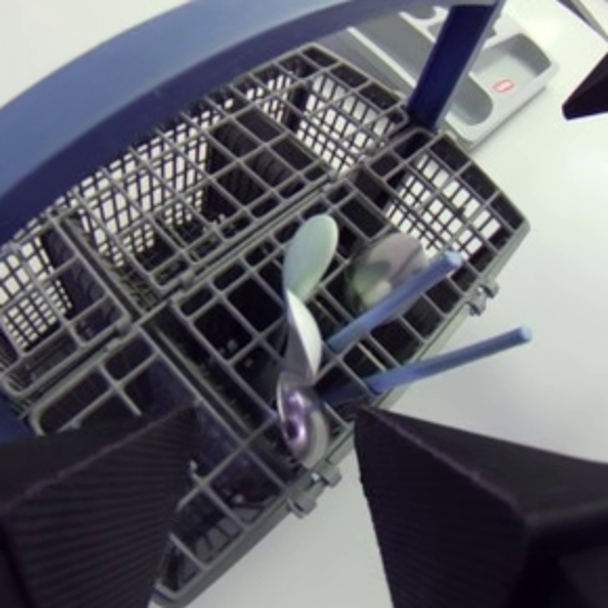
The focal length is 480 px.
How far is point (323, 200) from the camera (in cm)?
17.8
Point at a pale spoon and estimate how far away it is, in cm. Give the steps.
Position in the image: (309, 284)
Opposite edges: (287, 289), (329, 216)
Size in the image = √((329 - 287)² + (289 - 216)²) = 84 px
True size ≈ 2.4 cm
Distance = focal length · true size / size in the image = 480 · 2.4 / 84 = 13.7 cm
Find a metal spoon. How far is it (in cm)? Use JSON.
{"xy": [386, 267], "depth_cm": 14.8}
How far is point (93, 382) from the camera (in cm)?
13.6
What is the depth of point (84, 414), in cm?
12.8
